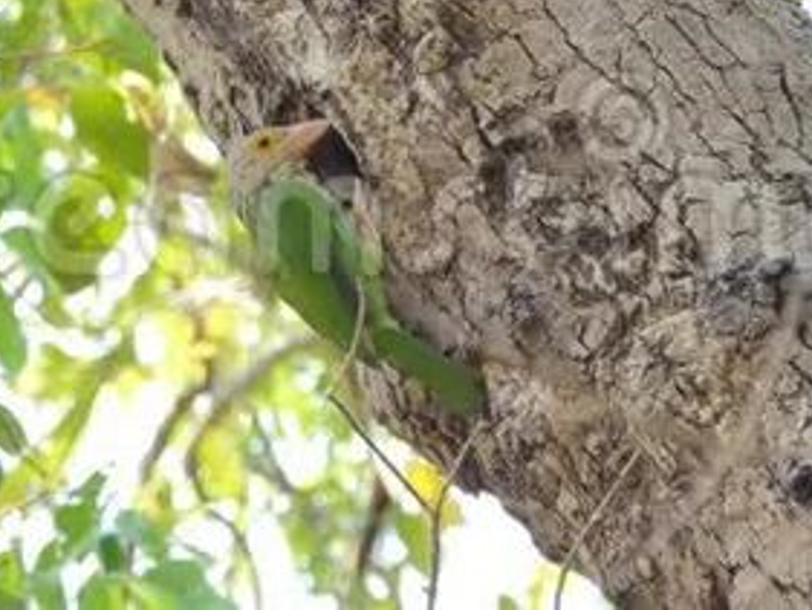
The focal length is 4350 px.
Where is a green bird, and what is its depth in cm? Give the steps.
Position in the image: (330, 261)
Edge pixels: (241, 140), (463, 414)
Size in pixels = √((463 − 241)² + (414 − 140)²) = 353 px
Physical size ≈ 21.6 cm
Depth = focal length × physical size ÷ size in pixels = 4350 × 21.6 ÷ 353 = 266.2 cm
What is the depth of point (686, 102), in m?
2.611
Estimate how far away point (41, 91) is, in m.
4.041
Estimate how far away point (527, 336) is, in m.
2.591
